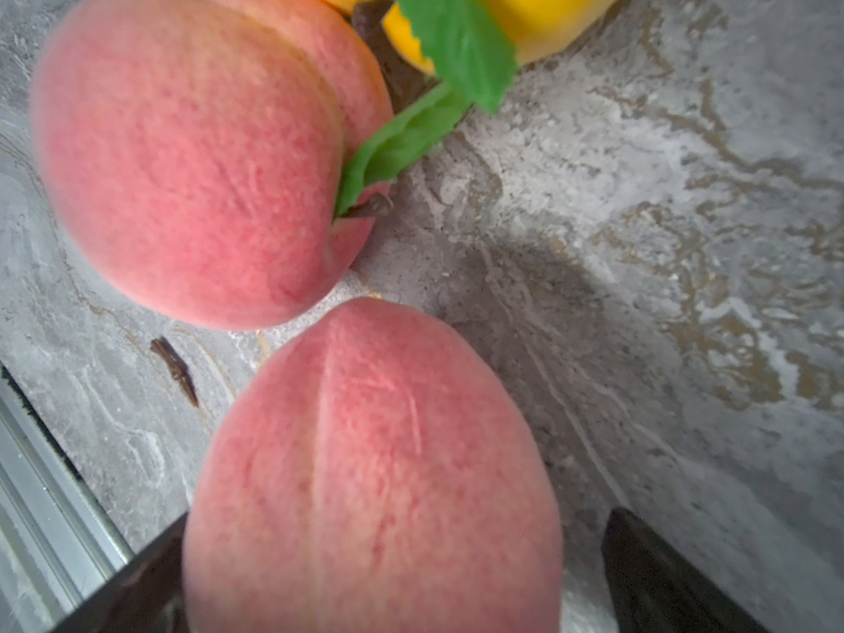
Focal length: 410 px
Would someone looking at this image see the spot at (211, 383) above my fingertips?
Yes.
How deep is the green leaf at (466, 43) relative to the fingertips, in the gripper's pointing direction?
Around 9 millimetres forward.
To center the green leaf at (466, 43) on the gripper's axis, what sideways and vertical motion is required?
Move 8 millimetres right and 92 millimetres up.
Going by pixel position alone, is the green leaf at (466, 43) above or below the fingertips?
In the frame, the green leaf at (466, 43) is above the fingertips.
